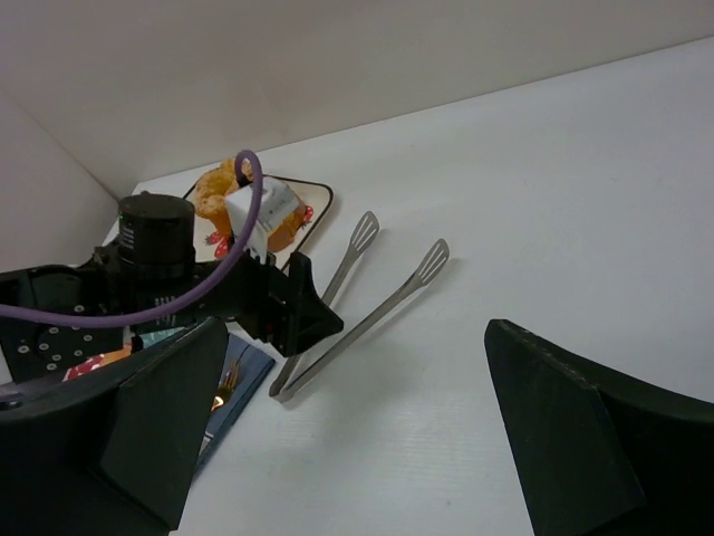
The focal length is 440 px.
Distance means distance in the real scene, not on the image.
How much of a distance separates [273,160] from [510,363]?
2.562 feet

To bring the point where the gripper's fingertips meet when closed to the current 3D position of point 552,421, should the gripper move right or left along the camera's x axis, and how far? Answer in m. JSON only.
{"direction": "right", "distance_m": 0.046}

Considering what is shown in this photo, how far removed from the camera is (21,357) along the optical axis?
29.1 cm

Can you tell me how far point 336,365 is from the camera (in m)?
0.514

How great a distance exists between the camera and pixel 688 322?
1.301 ft

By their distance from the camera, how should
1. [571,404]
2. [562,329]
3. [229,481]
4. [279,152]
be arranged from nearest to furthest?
[571,404] → [562,329] → [229,481] → [279,152]

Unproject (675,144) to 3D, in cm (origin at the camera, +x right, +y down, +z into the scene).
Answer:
(38.4, -14.5, 51.7)

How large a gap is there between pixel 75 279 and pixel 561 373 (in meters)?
0.335

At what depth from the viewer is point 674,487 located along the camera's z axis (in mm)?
64

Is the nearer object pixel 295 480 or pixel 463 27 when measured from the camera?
pixel 295 480

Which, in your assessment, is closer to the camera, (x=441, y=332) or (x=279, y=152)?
(x=441, y=332)

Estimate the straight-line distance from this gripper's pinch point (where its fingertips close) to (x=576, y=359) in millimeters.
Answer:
70

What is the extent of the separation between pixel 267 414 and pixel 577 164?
49.1cm

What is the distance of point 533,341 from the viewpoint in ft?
0.386

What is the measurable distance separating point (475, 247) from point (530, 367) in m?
0.441

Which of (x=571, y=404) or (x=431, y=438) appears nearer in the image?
(x=571, y=404)

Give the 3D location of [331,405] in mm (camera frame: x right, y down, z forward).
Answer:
(-23, 154, 486)

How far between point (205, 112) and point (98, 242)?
1.392 feet

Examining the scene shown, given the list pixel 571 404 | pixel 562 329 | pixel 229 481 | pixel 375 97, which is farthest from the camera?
pixel 375 97

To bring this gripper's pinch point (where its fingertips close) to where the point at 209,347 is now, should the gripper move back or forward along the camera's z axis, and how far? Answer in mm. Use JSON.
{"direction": "back", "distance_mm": 18}

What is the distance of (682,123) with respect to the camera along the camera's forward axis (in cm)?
53.2

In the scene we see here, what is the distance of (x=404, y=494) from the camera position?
1.322 feet

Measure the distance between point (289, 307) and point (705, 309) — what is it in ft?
1.252

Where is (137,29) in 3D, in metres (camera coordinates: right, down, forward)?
(-0.353, -0.388, 0.712)

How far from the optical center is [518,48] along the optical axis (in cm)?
65.7

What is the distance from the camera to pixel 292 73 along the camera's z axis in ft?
2.428

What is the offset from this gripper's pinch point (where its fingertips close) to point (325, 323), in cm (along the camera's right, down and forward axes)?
(-2.9, 3.7, 30.3)
